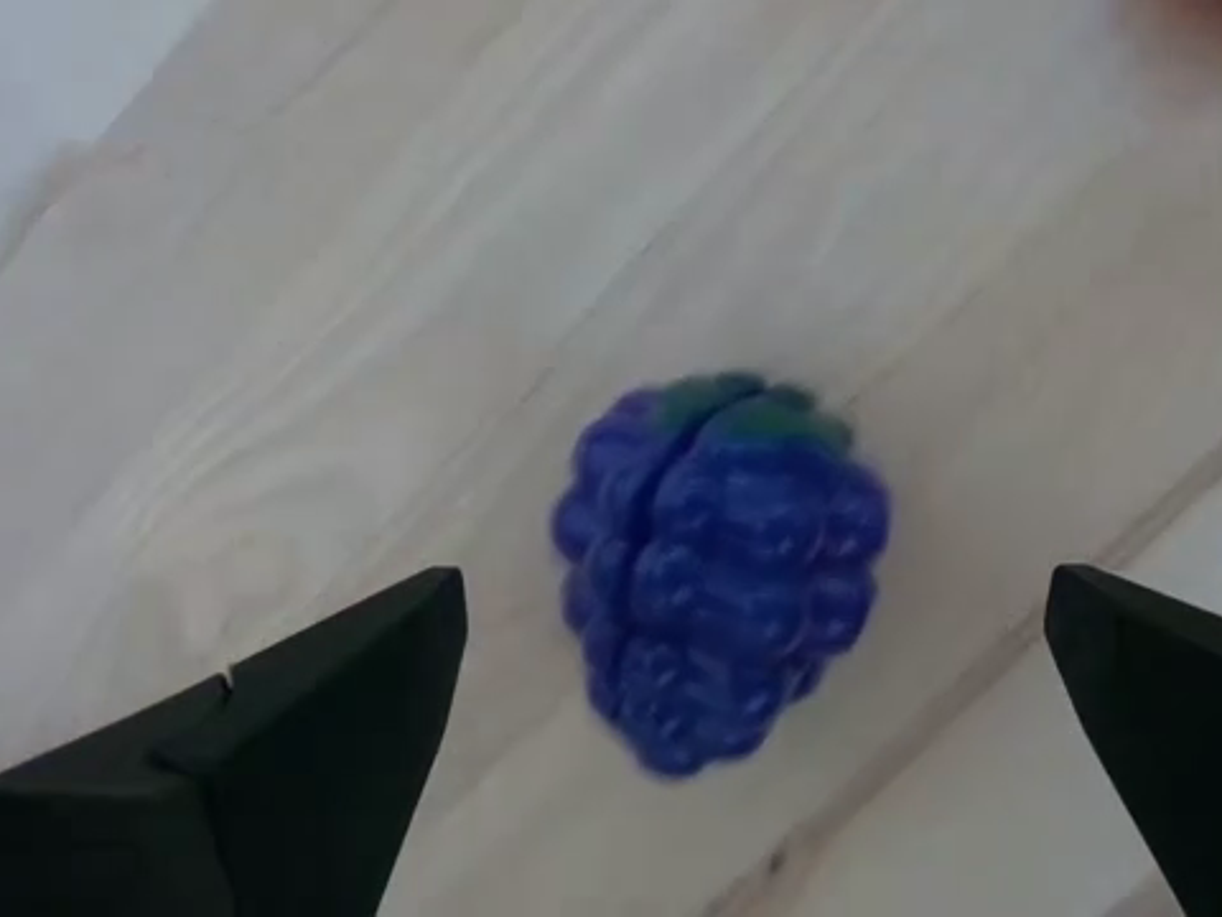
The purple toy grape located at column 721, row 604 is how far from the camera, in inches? Approx. 4.3 in
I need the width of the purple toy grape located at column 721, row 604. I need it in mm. Approx. 49 mm
